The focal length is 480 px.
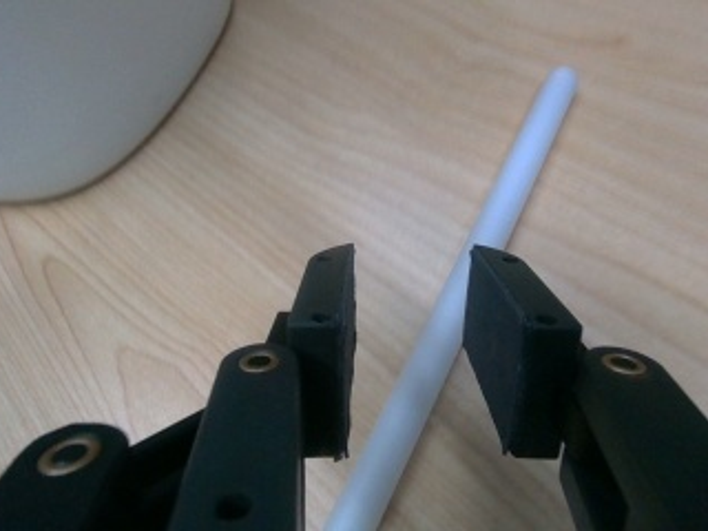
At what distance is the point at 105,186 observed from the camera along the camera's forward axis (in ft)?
0.68

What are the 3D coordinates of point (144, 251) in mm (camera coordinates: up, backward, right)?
(6, -186, -80)

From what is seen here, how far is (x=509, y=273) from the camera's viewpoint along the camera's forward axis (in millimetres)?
86

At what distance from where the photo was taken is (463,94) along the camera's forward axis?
19.8 cm

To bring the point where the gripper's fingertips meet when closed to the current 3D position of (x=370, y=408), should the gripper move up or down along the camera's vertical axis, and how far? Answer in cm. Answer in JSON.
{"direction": "down", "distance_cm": 3.5}

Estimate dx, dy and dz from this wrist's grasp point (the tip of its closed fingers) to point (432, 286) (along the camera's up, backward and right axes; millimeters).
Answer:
(0, -44, 14)

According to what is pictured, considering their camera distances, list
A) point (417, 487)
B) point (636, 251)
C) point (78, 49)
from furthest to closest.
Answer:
point (78, 49) → point (636, 251) → point (417, 487)

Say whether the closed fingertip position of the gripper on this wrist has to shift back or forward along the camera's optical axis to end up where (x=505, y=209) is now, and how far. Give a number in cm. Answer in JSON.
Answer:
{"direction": "forward", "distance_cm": 4.8}

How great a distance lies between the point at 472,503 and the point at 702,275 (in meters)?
0.10

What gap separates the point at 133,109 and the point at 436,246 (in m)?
0.14

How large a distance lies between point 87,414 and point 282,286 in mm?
74

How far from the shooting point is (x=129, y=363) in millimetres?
162

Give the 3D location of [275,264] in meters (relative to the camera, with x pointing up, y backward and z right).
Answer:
(0.000, -0.172, -0.028)

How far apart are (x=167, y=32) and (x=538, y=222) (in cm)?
17.2

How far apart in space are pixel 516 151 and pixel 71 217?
0.18m

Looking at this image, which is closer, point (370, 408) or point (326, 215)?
point (370, 408)

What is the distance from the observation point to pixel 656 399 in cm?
6.1

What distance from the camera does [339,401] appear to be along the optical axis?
3.00 inches

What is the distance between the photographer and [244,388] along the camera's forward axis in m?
0.06

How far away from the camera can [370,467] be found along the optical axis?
12.6 centimetres

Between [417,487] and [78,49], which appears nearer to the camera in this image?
[417,487]

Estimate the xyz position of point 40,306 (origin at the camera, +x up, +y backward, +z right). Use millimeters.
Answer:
(-15, -181, -117)

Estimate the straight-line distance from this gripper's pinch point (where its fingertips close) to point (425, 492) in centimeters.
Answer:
5.6

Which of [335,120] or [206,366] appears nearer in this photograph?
[206,366]

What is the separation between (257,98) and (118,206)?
77 mm

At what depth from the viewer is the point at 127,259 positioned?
18.5cm

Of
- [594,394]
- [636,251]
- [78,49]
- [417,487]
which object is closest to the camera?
[594,394]
